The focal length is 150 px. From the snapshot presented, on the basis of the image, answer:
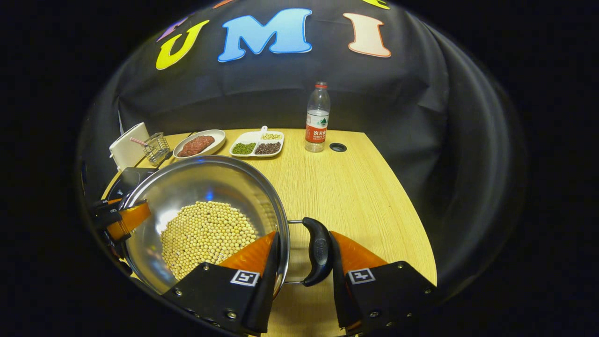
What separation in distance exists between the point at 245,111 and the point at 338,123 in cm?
36.5

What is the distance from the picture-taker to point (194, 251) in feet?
0.474

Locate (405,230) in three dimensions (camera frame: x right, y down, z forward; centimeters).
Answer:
(20.9, 13.2, 22.3)

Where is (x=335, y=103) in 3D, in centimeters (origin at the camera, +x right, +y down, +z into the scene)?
(12.9, -28.4, 48.7)

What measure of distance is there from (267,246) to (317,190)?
21.9cm

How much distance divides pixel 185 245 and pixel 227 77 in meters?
0.595

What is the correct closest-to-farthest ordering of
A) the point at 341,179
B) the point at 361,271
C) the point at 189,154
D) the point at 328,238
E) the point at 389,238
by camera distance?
the point at 361,271, the point at 328,238, the point at 389,238, the point at 341,179, the point at 189,154

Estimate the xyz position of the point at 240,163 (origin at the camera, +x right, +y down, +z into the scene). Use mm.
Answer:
(-84, -15, 199)

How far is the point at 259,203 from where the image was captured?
0.186 m

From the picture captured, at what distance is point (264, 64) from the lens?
1.269ft

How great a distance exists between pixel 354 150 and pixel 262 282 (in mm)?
464

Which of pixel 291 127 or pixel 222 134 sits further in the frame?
pixel 291 127

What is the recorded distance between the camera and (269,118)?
1.756ft

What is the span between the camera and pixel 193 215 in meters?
0.195

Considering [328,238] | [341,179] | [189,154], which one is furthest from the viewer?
[189,154]

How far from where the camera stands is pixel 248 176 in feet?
0.624

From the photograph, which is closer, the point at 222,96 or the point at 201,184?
the point at 201,184

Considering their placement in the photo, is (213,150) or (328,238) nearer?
(328,238)

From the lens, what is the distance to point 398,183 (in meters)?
0.334

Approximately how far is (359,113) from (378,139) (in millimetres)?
162

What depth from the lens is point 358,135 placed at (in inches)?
21.87

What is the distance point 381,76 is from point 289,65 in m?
0.337

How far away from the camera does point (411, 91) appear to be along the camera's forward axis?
15.36 inches
